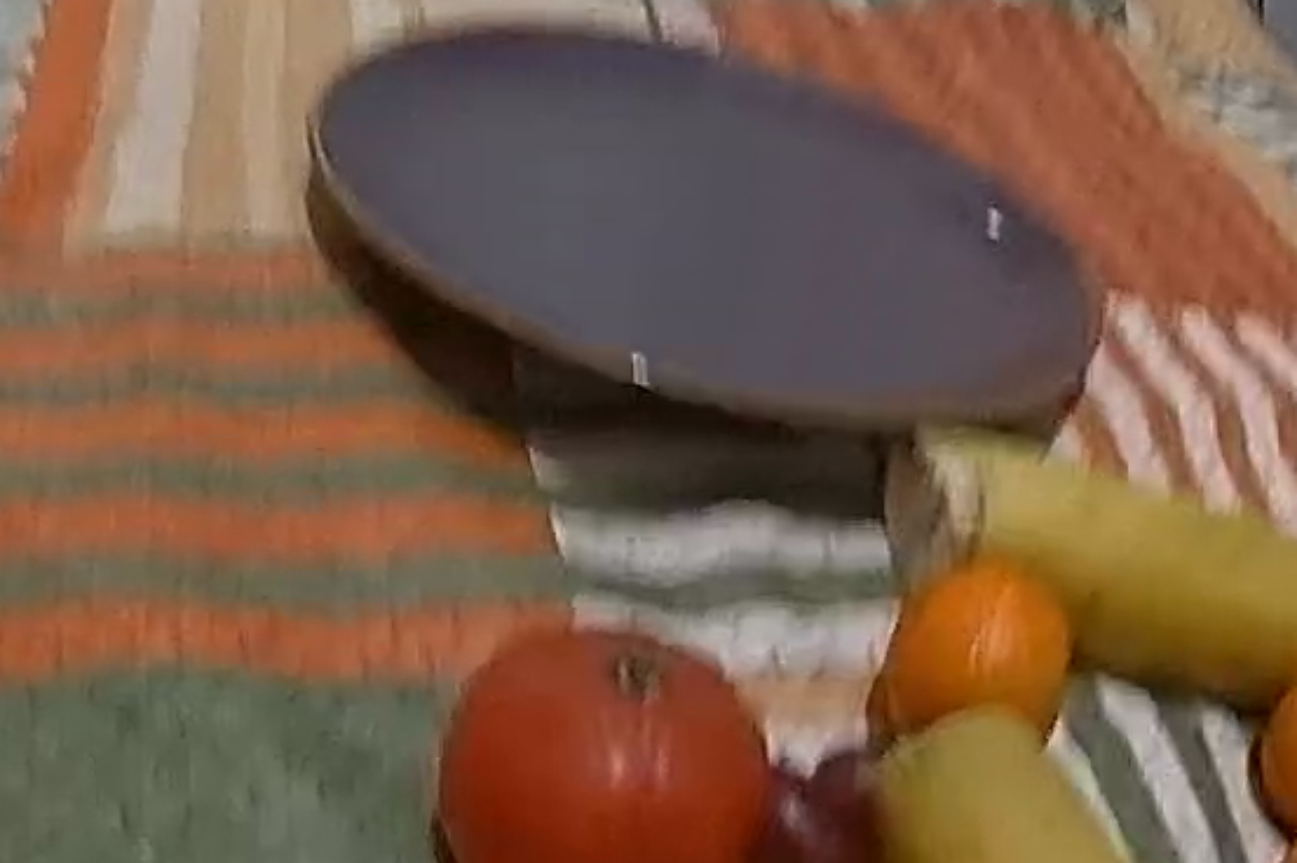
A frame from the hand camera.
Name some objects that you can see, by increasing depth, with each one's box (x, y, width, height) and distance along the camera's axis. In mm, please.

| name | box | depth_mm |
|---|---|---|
| orange fruit | [870, 558, 202, 181] | 234 |
| gray oval plate | [312, 28, 783, 404] | 351 |

